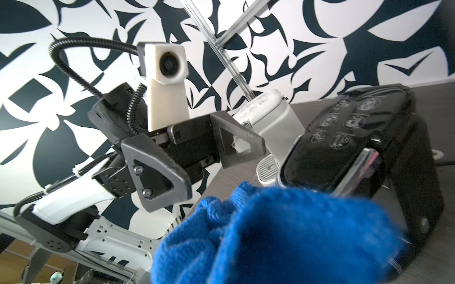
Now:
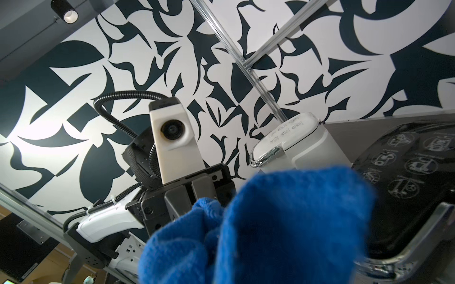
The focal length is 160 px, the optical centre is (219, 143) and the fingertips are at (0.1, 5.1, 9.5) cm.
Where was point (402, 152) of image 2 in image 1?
[342, 114]
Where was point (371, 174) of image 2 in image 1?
[318, 134]
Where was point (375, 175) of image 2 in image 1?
[321, 134]
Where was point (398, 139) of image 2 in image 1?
[340, 104]
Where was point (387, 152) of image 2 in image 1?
[331, 115]
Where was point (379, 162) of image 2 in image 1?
[325, 123]
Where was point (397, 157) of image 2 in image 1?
[338, 118]
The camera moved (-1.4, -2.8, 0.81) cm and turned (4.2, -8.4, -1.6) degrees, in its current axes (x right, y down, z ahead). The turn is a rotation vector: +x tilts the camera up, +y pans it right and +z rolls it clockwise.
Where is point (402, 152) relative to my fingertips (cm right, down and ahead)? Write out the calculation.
Match in image 1: (342, 114)
Lens distortion: small, but non-square pixels can throw off triangulation
Depth ≈ 19.0 cm
Right of the camera ≈ 21.9 cm
Down from the camera ≈ 1.0 cm
From the fingertips = (right, down, depth) - fingertips = (21.9, 1.0, 19.0) - (0.1, 5.1, 9.5) = (21.8, -4.1, 9.5) cm
Between the fingers? no
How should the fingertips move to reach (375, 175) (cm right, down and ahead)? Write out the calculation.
Match in image 1: (321, 134)
Lens distortion: small, but non-square pixels can throw off triangulation
Depth ≈ 19.4 cm
Right of the camera ≈ 19.1 cm
Down from the camera ≈ 3.6 cm
From the fingertips = (right, down, depth) - fingertips = (19.1, 3.6, 19.4) - (0.1, 5.1, 9.5) = (19.0, -1.5, 9.9) cm
Between the fingers? no
